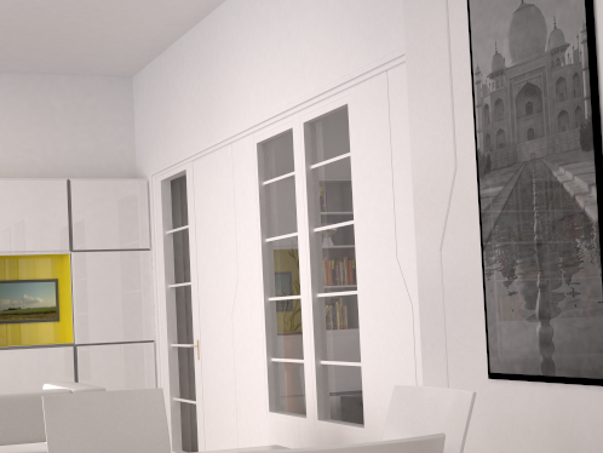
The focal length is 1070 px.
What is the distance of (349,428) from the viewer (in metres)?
6.21

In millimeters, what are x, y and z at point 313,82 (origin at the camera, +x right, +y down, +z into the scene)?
(65, -870, 6595)

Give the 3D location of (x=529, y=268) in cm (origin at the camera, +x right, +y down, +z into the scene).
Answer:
(91, 17, 439)

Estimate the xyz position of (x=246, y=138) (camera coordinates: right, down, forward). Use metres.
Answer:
(-0.39, -0.62, 7.58)

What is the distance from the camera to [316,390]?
660 centimetres

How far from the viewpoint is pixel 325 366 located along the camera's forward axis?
6.58 meters

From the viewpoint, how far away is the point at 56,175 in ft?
32.0

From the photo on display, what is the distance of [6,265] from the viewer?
9.40 meters

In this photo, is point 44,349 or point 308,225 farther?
point 44,349

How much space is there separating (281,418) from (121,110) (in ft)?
13.6

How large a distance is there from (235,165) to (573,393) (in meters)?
4.05

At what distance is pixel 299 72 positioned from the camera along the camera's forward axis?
6.76m

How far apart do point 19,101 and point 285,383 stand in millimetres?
4171

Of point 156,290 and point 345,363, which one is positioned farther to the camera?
point 156,290

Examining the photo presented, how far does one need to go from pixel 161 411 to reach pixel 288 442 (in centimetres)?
300

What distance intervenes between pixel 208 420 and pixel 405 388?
16.1ft

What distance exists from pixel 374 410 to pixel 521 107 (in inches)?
85.1

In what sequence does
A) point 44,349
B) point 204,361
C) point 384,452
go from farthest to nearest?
point 44,349 → point 204,361 → point 384,452

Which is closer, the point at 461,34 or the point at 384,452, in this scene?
the point at 384,452

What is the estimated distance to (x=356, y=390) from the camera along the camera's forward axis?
621 centimetres

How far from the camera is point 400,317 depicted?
18.6 feet

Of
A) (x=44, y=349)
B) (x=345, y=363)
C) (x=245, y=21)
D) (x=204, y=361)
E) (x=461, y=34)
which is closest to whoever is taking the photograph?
(x=461, y=34)

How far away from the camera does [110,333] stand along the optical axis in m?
9.43
